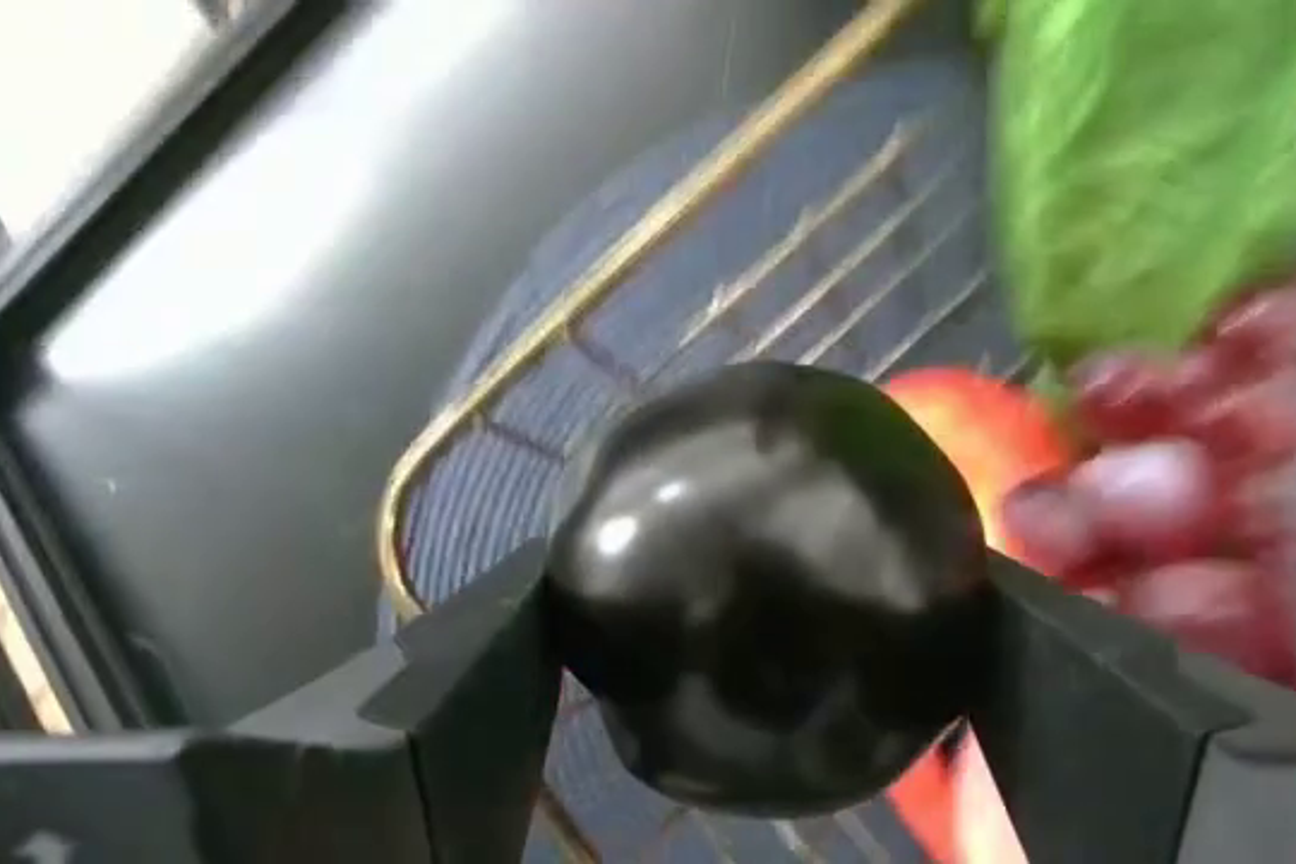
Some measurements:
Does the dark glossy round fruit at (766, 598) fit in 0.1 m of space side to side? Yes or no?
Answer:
yes
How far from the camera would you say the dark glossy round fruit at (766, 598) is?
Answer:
79 mm
